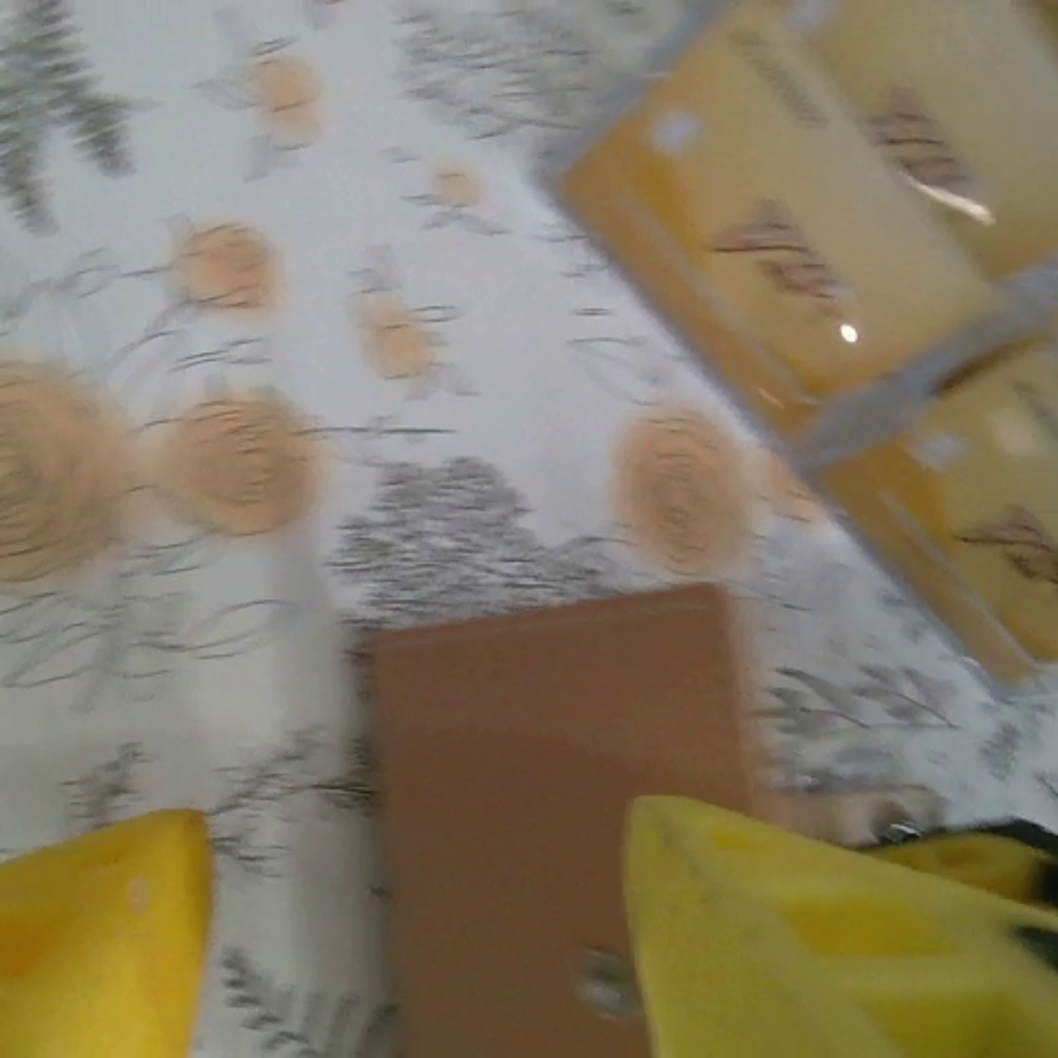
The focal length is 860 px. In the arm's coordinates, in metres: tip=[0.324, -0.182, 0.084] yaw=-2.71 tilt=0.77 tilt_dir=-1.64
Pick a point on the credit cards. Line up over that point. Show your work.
Credit cards: at (792, 221)
Spot straight below the gripper: (258, 792)
Gap right in the image: about 0.108 m
Gap up in the image: about 0.119 m
Image right, in the arm's axes = (cos(yaw), sin(yaw)) = (cos(-2.71), sin(-2.71)) = (-0.908, -0.418)
Image up, in the arm's axes = (-sin(yaw), cos(yaw)) = (0.418, -0.908)
Move = gap right * image right + gap up * image up = 0.108 * (-0.908, -0.418) + 0.119 * (0.418, -0.908) = (-0.048, -0.153) m
Goal = tip + move = (0.324, -0.182) + (-0.048, -0.153) = (0.276, -0.335) m
Distance to move = sqrt((-0.048)^2 + (-0.153)^2) = 0.160 m
Lined up already (within 0.02 m)? 0.160 >= 0.02, so no
